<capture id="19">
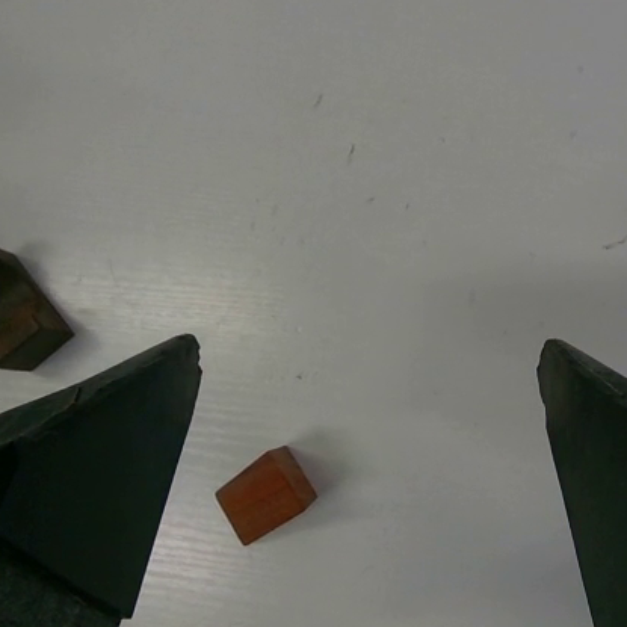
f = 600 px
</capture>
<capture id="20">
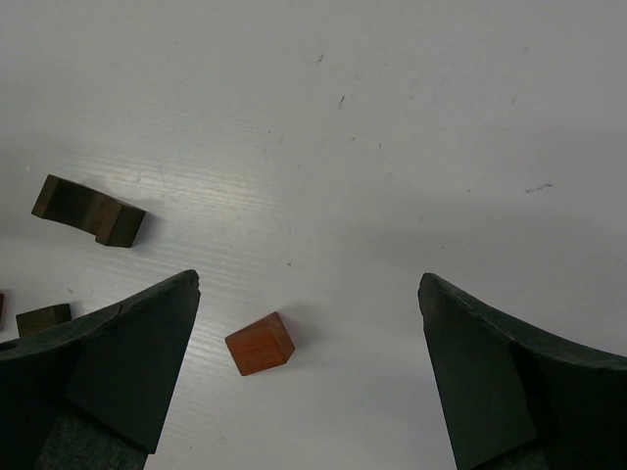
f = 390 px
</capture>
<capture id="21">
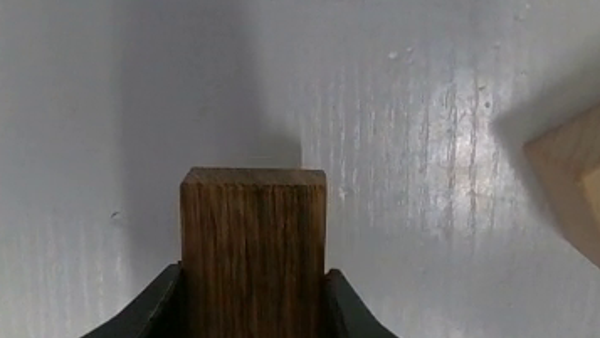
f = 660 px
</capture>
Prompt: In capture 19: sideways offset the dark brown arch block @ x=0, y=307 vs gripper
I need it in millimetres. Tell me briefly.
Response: 190 mm to the left, approximately.

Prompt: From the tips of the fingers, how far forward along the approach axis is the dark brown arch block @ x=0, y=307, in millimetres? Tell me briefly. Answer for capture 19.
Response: Something like 95 mm.

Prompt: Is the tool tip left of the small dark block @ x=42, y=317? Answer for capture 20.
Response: no

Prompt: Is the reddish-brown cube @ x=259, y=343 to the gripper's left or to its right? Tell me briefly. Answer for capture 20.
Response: From what I can see, left.

